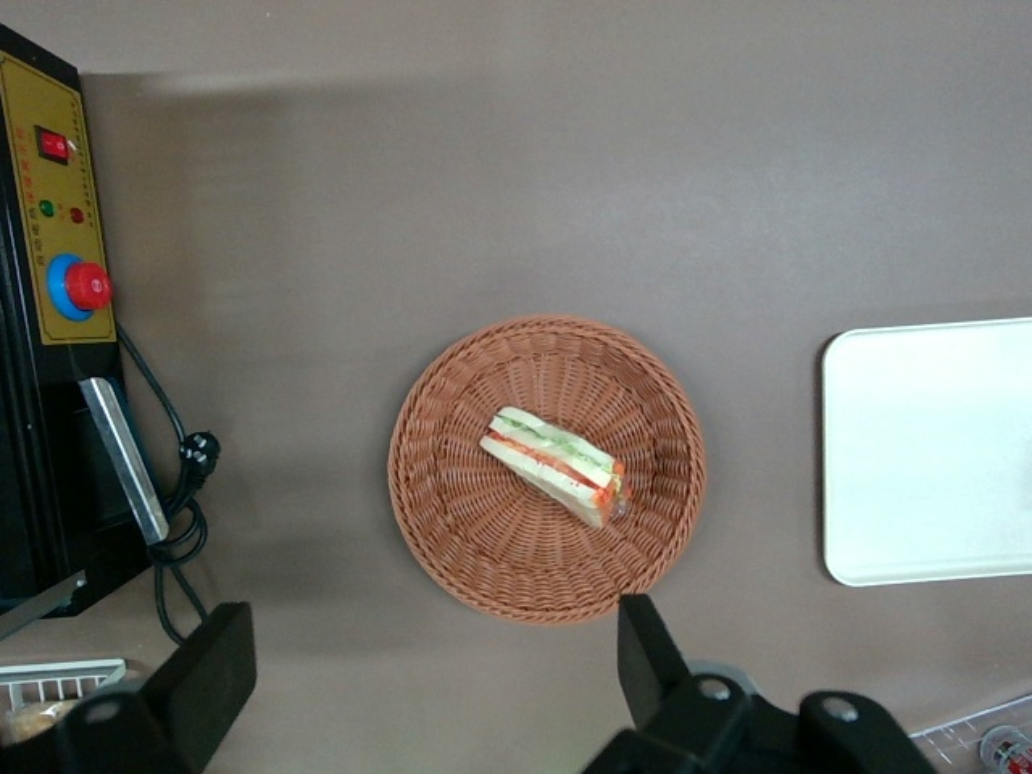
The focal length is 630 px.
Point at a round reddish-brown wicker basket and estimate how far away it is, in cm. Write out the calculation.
Pixel: (444, 516)
Endpoints: (387, 470), (703, 470)
Size in pixels = 703 − 387 = 316 px
Physical size ≈ 29.4 cm
Depth = focal length × physical size ÷ size in pixels = 630 × 29.4 ÷ 316 = 58.6 cm
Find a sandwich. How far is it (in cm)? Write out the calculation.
Pixel: (555, 465)
Endpoints: (541, 489), (580, 435)
Size in pixels = √((580 − 541)² + (489 − 435)²) = 67 px
Physical size ≈ 5.7 cm
Depth = focal length × physical size ÷ size in pixels = 630 × 5.7 ÷ 67 = 53.6 cm
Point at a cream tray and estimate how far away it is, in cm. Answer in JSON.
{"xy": [927, 484], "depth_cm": 63.7}
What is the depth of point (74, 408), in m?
0.546
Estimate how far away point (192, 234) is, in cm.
60.7
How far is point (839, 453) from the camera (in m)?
0.632
